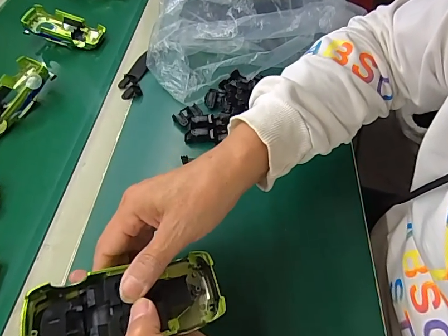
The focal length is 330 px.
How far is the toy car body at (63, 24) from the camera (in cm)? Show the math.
Edge pixels: (22, 15), (102, 42)
Physical size: about 14.8 cm
Size in the image = sqrt((102 - 22)^2 + (42 - 15)^2) = 84 px
Depth = focal length * physical size / size in the image = 330 * 14.8 / 84 = 58.1 cm
